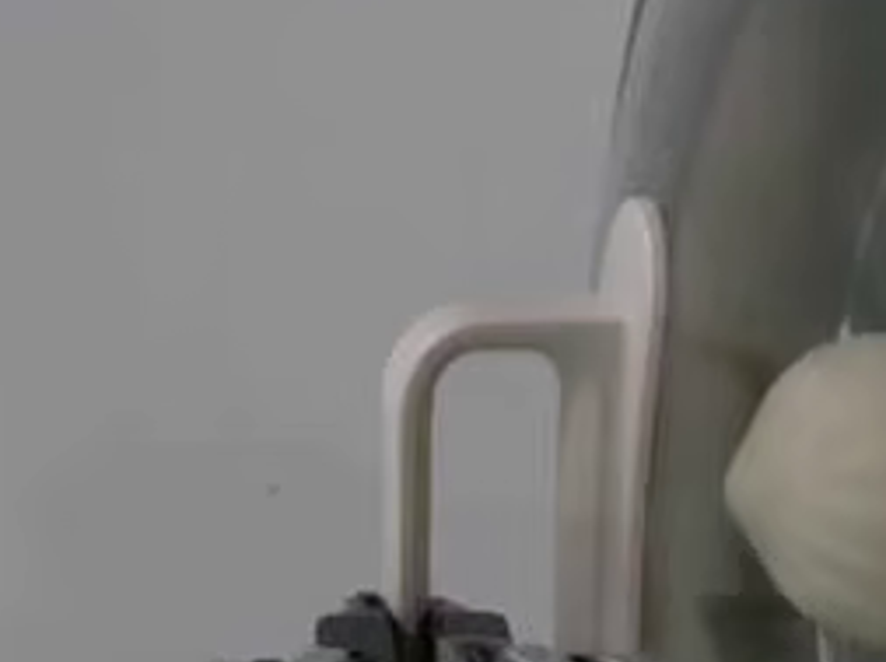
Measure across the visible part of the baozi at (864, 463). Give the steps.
Real size ≈ 7.3 cm
Opposite edges: (864, 338), (864, 642)
Size in the image = 642 - 338 = 304 px
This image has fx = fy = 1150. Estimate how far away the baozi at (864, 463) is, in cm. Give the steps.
Distance = focal length × real size / size in the image = 1150 × 7.3 / 304 = 27.6 cm
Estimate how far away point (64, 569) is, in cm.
54.1
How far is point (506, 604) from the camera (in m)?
0.546
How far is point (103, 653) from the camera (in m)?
0.548
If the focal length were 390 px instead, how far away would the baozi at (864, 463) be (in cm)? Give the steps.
Distance = focal length × real size / size in the image = 390 × 7.3 / 304 = 9.4 cm
